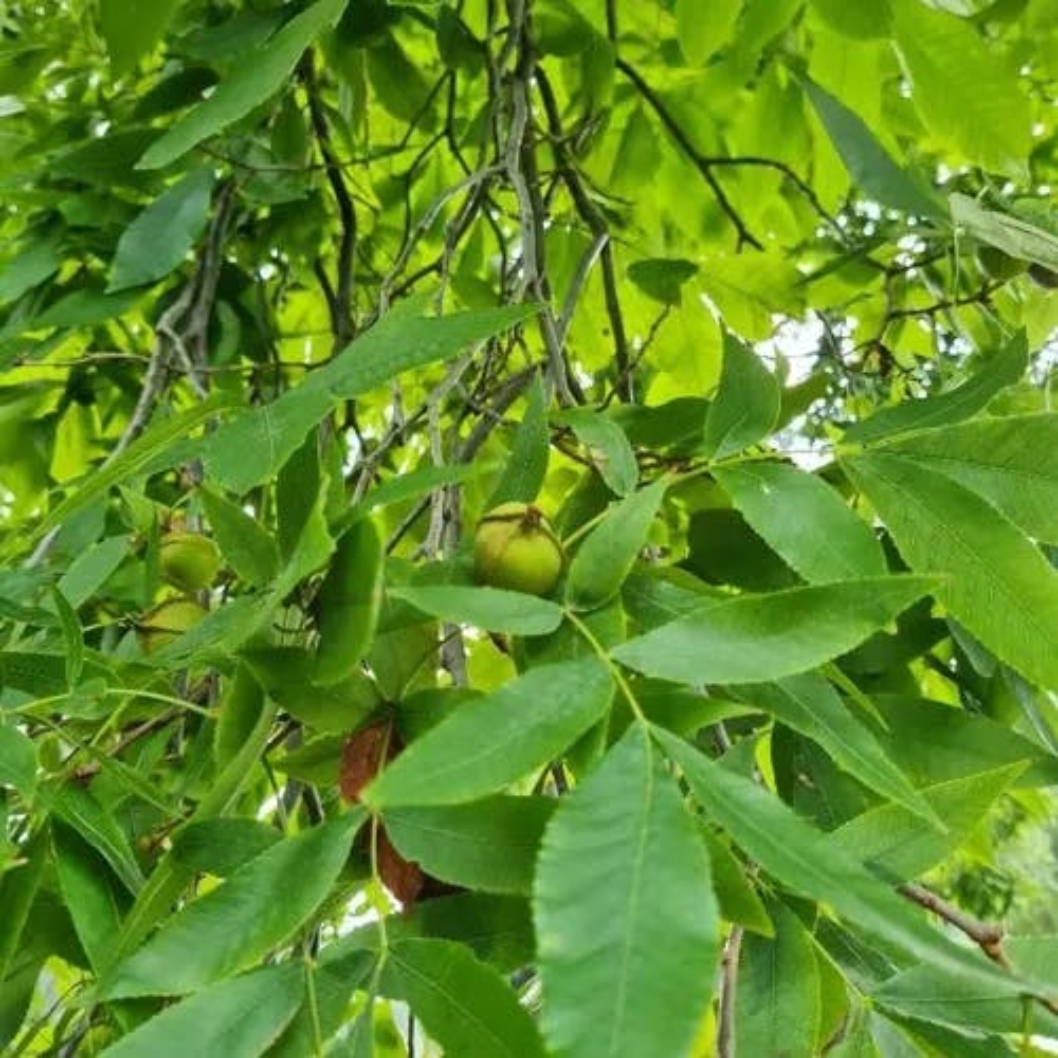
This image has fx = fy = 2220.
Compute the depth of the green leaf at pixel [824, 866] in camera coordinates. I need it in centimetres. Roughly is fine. 62 centimetres
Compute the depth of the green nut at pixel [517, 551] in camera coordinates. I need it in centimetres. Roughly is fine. 76 centimetres
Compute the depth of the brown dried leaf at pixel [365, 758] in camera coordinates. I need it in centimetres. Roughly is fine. 75 centimetres
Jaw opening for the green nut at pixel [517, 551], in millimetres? 31 millimetres
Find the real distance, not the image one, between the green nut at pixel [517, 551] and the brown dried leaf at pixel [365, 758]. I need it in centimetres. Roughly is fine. 9 centimetres
